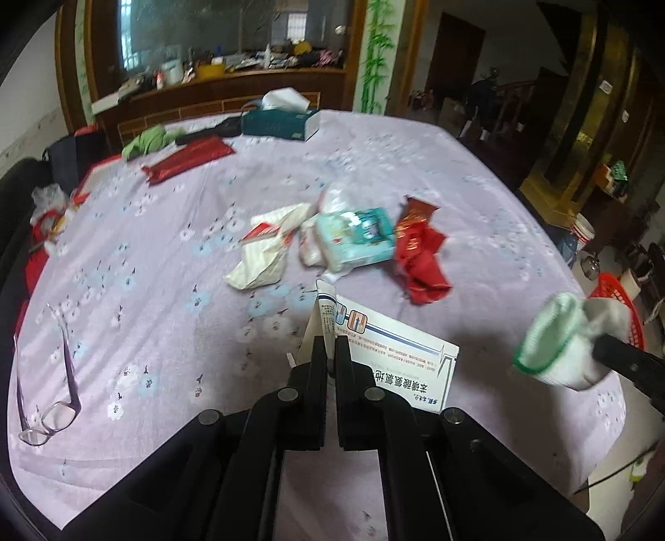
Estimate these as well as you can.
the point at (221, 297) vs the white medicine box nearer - The white medicine box.
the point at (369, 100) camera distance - 41.2 inches.
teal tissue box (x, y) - (283, 120)
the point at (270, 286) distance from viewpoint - 9.6 inches.
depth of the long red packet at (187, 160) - 14.6 inches.
